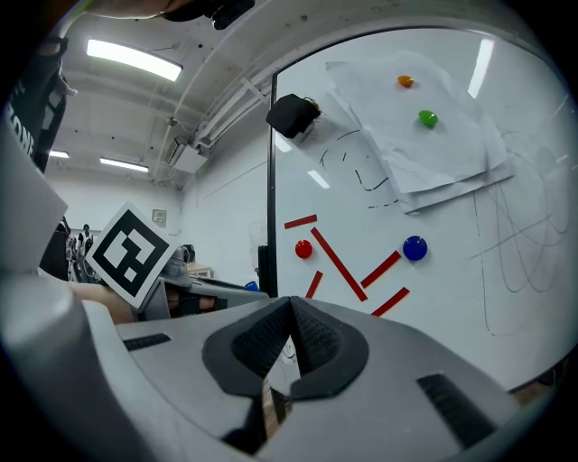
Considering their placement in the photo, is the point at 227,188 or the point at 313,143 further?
the point at 227,188

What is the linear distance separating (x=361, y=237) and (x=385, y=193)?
68 millimetres

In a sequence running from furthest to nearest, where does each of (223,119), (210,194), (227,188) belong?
(210,194)
(227,188)
(223,119)

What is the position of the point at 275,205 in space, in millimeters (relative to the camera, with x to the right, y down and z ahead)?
(-29, -48, 261)

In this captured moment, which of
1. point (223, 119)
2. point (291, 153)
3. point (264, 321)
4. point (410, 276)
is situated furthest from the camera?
point (223, 119)

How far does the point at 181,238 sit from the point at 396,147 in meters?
4.698

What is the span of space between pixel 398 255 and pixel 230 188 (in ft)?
7.228

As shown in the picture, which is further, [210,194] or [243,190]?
[210,194]

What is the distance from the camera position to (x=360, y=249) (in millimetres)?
172

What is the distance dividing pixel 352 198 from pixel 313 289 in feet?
0.493

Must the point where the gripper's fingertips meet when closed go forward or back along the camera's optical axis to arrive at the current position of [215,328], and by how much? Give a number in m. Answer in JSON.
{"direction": "back", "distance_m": 0.052}

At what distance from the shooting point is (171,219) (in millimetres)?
3249

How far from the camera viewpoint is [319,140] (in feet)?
0.706

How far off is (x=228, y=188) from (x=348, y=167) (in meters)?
2.163

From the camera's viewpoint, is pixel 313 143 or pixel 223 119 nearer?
pixel 313 143

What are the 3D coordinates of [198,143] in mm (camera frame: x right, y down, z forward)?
(-1556, -1450, 1807)

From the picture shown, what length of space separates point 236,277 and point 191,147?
2372mm

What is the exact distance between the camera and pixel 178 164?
2.243m

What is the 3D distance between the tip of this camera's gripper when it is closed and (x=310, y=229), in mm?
129

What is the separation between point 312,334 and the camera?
7.0 cm

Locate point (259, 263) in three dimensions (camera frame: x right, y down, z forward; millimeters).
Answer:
(-62, 66, 264)

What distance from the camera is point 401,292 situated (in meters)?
0.136

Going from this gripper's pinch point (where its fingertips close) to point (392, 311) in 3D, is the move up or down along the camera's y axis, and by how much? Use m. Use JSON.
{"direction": "down", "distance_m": 0.055}

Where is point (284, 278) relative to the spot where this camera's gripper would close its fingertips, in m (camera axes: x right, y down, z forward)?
(-0.004, 0.035, 0.133)

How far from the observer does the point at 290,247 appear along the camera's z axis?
0.777 feet

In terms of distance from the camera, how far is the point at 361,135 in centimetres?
17.4

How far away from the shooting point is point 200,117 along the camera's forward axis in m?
1.640
